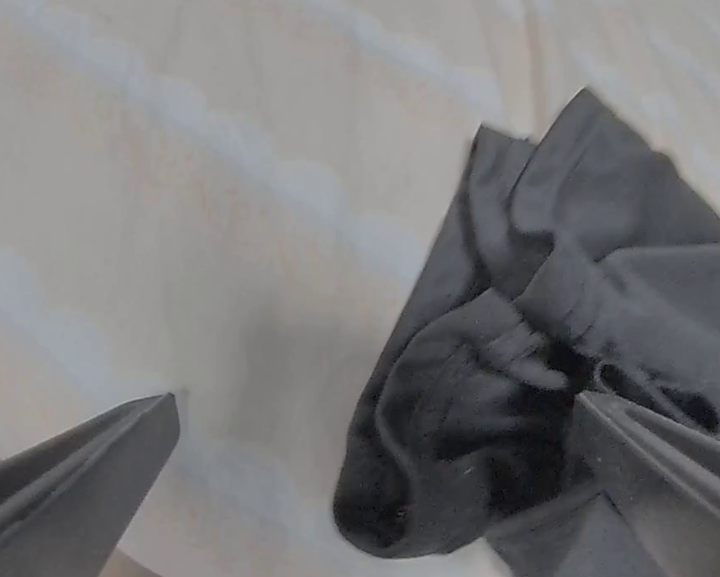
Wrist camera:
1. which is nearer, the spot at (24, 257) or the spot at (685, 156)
the spot at (24, 257)
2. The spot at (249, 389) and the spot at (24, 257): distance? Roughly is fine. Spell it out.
seventy-three millimetres
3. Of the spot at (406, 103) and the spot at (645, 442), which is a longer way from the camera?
the spot at (406, 103)
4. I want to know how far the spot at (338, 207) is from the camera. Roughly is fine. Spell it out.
one hundred thirty-two millimetres
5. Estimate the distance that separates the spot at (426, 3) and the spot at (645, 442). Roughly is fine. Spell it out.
one hundred eighty-four millimetres
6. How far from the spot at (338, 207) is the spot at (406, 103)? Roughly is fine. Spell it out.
fifty-one millimetres
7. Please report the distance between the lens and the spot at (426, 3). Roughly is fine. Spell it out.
one hundred sixty-seven millimetres
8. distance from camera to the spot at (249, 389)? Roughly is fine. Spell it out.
one hundred fourteen millimetres
